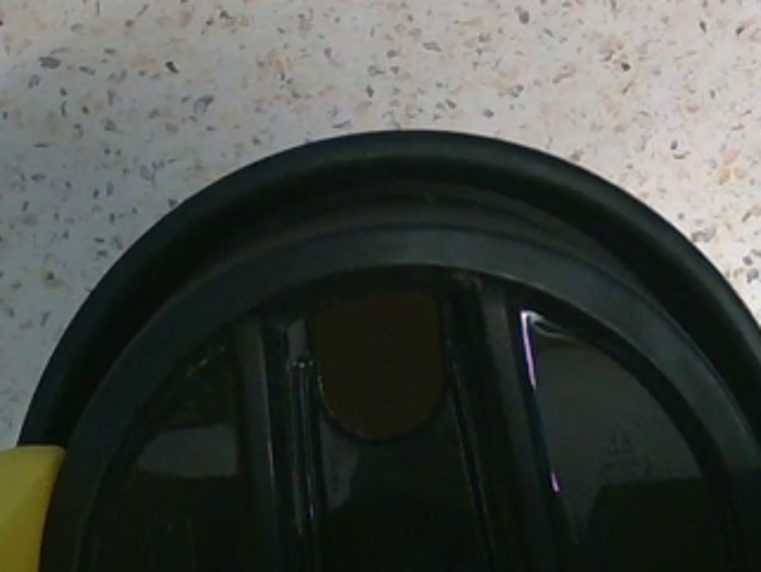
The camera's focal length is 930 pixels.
How far is the black lid from where the picture was taken? Round it.
9 cm
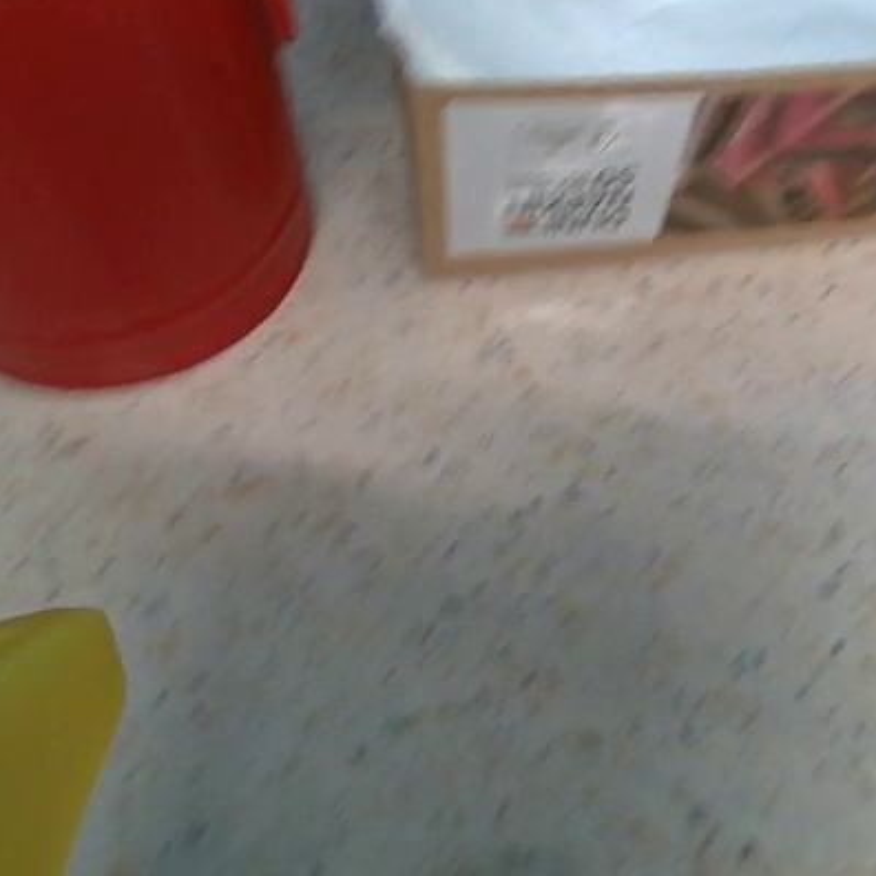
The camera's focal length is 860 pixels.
How far is the red bucket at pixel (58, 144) from where the picture was taken? Round it.
14 cm
